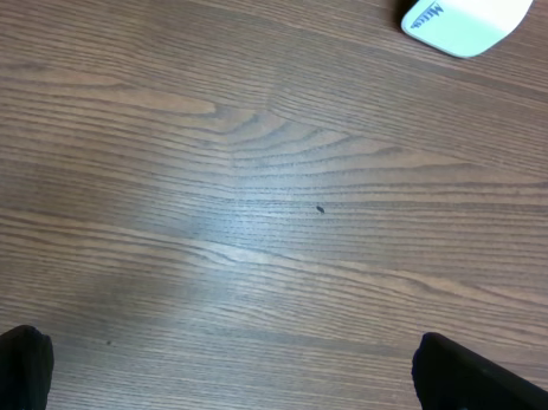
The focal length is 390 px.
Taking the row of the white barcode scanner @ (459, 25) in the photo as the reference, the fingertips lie below it.
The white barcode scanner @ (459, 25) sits 38.4 cm from the gripper's fingertips.
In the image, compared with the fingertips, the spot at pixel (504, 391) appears lower.
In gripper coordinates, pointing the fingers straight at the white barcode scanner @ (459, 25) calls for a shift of 20.8 cm to the right and 7.4 cm up.
